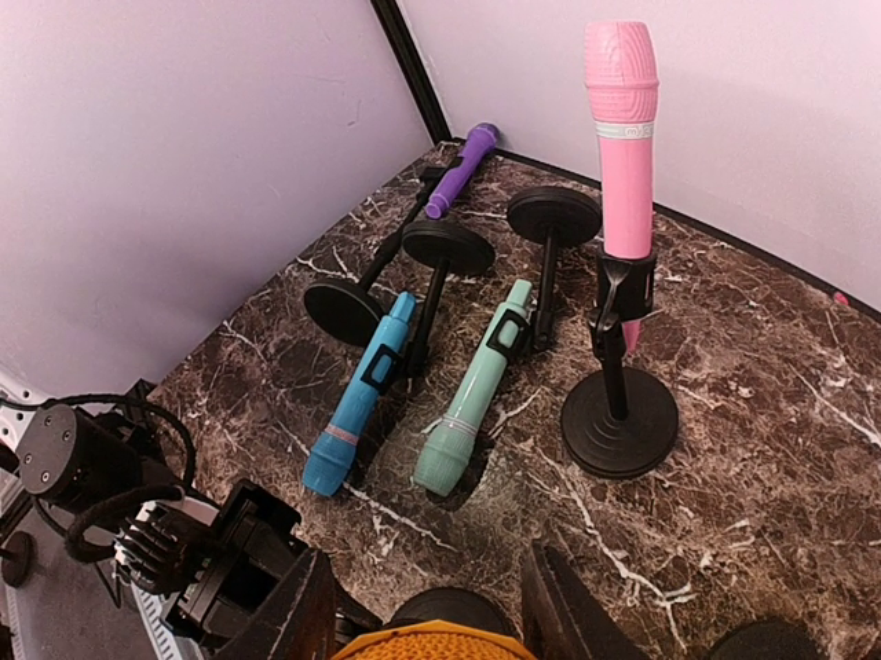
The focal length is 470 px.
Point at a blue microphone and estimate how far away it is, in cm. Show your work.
Pixel: (362, 399)
Edge pixels: (315, 491), (412, 296)
Size in the image = sqrt((412 - 315)^2 + (491 - 296)^2) = 218 px
Physical size: about 23.2 cm
Depth = focal length * physical size / size in the image = 470 * 23.2 / 218 = 50.0 cm
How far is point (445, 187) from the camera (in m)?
0.65
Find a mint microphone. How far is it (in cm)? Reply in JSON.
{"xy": [475, 392], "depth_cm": 44.0}
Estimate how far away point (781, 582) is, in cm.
26.9
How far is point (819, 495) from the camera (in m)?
0.29
